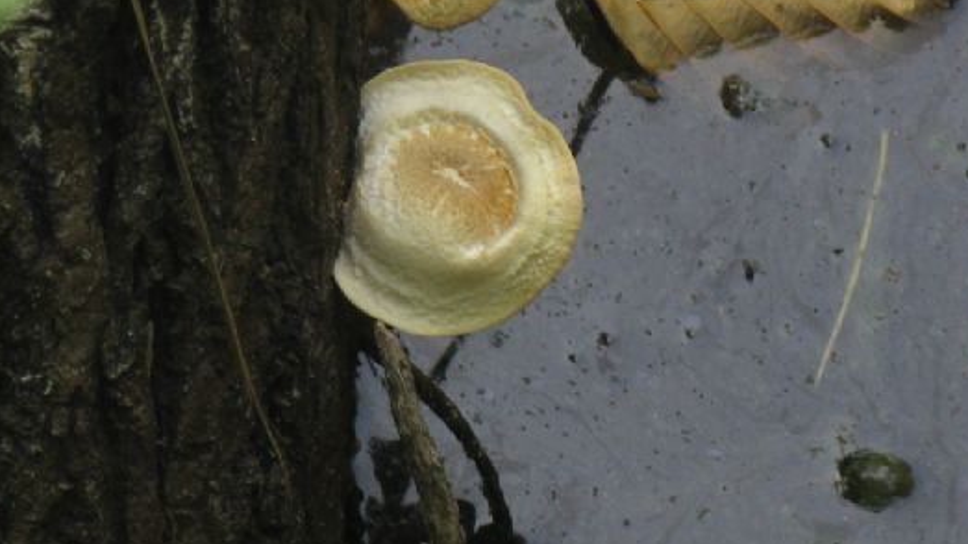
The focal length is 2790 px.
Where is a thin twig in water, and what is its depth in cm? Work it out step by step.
Location: (857, 254)
Edges: (819, 385), (889, 132)
Apparent size = √((889 − 819)² + (385 − 132)²) = 263 px
True size ≈ 5.7 cm
Depth = focal length × true size ÷ apparent size = 2790 × 5.7 ÷ 263 = 60.5 cm
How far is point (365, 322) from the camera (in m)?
0.549
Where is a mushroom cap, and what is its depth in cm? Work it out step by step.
Location: (456, 200)
Edges: (439, 332), (471, 61)
Apparent size = √((471 − 439)² + (332 − 61)²) = 273 px
True size ≈ 5.4 cm
Depth = focal length × true size ÷ apparent size = 2790 × 5.4 ÷ 273 = 55.2 cm
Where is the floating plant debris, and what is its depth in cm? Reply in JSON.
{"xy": [757, 10], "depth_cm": 61.7}
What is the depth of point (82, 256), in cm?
45.0
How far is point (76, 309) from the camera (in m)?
0.453
